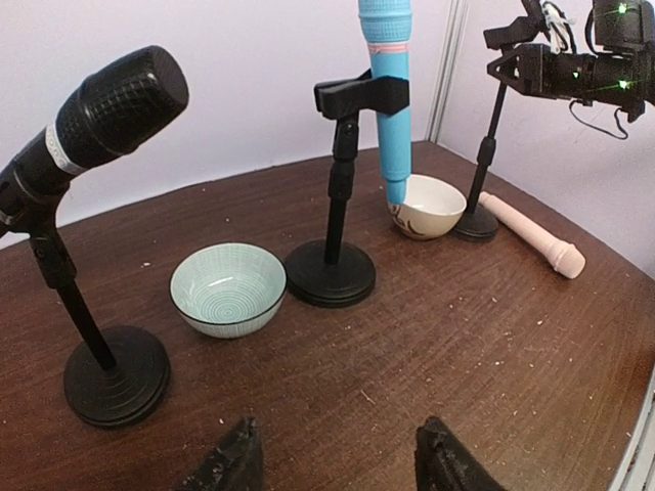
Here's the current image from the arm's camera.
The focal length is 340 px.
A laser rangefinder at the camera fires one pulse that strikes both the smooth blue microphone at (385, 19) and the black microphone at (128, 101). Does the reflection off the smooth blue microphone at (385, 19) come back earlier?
no
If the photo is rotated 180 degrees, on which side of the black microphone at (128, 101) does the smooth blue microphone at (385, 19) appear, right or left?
left
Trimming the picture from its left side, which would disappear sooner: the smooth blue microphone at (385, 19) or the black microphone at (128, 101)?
the black microphone
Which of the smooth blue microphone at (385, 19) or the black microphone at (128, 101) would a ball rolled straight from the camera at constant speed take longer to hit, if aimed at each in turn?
the smooth blue microphone
